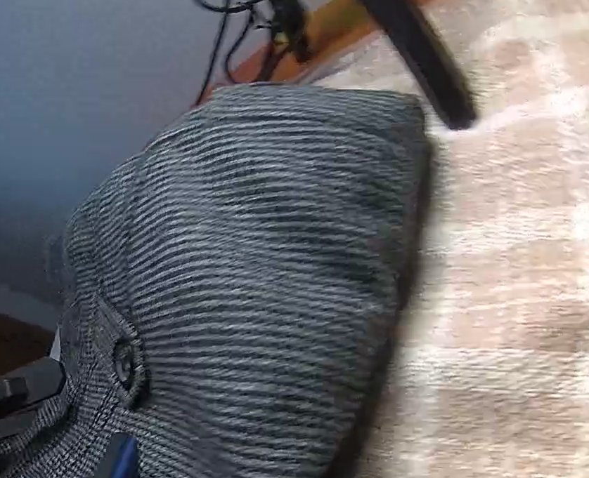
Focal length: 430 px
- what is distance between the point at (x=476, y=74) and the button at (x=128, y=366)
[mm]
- 149 millimeters
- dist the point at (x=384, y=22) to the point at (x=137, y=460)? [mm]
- 148 millimeters
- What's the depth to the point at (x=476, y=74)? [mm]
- 133 millimeters
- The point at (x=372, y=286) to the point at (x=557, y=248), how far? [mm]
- 47 millimeters
